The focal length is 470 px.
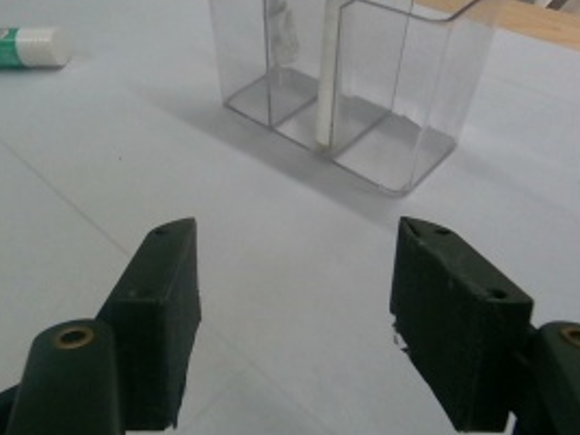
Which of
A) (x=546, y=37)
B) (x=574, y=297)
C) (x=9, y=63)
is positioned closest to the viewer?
(x=574, y=297)

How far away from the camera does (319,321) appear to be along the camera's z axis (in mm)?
184

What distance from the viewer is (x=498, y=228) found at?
0.712ft

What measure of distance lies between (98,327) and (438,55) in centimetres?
15.5

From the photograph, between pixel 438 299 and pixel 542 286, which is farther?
pixel 542 286

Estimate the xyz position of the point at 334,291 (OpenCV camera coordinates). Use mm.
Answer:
(18, 30, 194)

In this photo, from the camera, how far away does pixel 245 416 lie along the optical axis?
15.8 centimetres

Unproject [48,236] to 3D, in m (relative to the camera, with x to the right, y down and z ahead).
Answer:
(-0.114, 0.009, 0.213)

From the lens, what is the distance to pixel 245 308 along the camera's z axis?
18.7 cm

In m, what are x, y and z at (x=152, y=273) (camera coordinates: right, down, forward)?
(-0.023, 0.010, 0.078)

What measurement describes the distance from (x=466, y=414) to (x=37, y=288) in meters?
0.18

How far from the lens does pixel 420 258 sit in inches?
3.63

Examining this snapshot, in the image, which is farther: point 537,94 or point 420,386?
point 537,94

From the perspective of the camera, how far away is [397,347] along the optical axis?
176mm

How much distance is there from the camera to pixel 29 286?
194 millimetres

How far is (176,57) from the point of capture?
32.6 centimetres

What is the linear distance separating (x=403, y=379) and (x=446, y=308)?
0.10 meters

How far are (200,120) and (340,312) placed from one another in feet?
0.49

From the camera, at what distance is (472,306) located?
0.248ft

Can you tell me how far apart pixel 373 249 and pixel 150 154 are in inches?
5.14

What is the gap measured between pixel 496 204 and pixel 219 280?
13.3 centimetres

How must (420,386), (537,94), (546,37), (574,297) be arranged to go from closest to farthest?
(420,386), (574,297), (537,94), (546,37)

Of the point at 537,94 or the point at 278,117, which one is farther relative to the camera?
the point at 537,94
